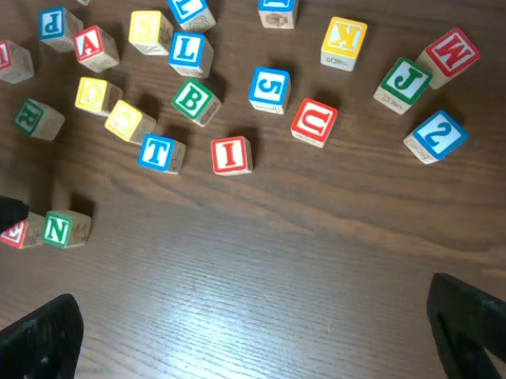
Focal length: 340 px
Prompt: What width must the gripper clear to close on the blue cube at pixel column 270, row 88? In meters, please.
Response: 0.03 m

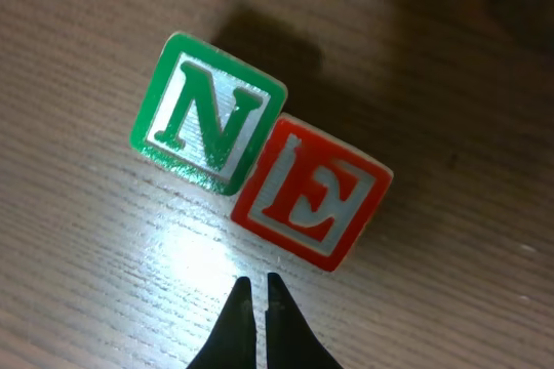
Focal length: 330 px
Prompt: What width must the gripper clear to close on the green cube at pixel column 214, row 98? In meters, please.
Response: 0.03 m

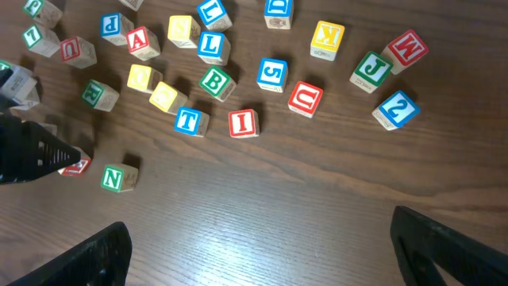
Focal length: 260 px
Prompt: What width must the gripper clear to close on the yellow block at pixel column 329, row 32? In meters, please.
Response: 0.03 m

